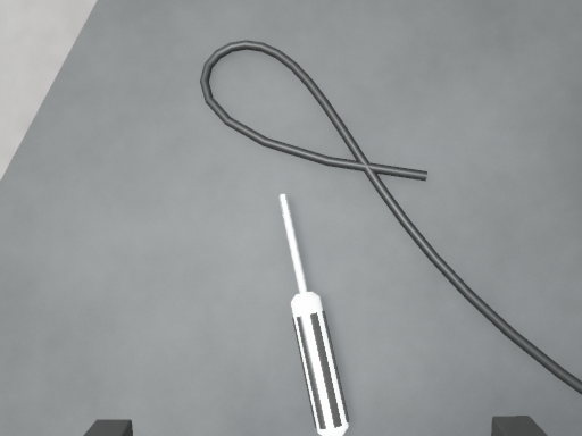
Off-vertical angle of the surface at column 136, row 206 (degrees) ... 90
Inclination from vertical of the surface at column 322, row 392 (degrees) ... 83
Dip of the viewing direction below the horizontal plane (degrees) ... 78
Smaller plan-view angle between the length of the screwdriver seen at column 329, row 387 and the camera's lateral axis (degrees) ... 78
